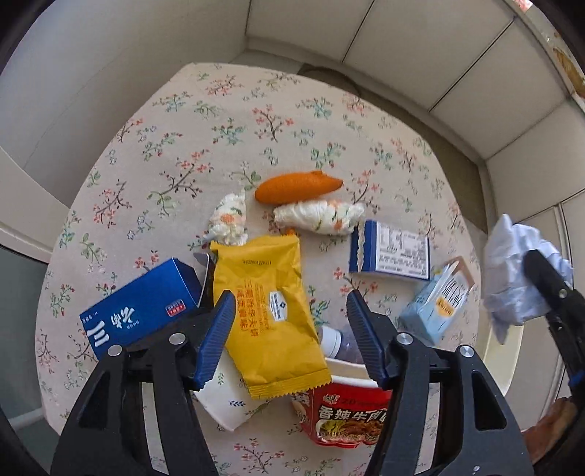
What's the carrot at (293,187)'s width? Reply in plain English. From the image, the width of the carrot at (293,187) is estimated at 2.8 cm.
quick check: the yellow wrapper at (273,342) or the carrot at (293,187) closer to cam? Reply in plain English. Of the yellow wrapper at (273,342) and the carrot at (293,187), the camera is closer to the yellow wrapper.
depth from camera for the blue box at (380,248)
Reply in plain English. The camera is separated from the blue box at (380,248) by 22.6 cm.
